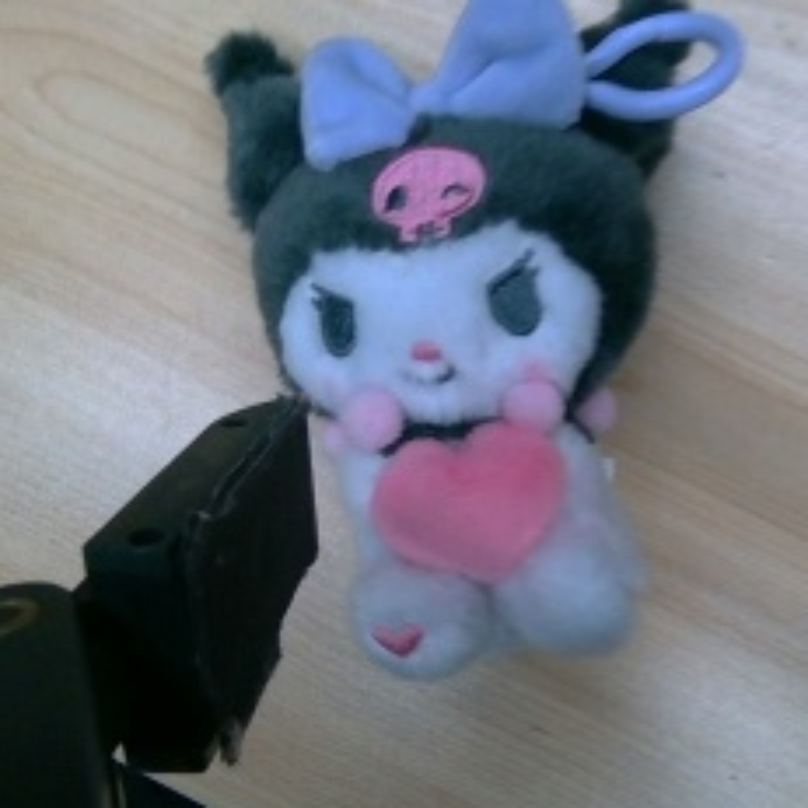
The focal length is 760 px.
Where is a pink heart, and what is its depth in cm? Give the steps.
Position in the image: (470, 494)
Edges: (382, 472), (555, 518)
Apparent span = sqrt((555 - 382)^2 + (518 - 472)^2) = 179 px
Actual span ≈ 2.9 cm
Depth = focal length * actual span / apparent span = 760 * 2.9 / 179 = 12.3 cm
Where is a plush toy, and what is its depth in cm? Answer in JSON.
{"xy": [438, 197], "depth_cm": 12.4}
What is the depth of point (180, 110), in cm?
17.2
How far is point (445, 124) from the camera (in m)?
0.128
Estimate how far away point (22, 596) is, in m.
0.067
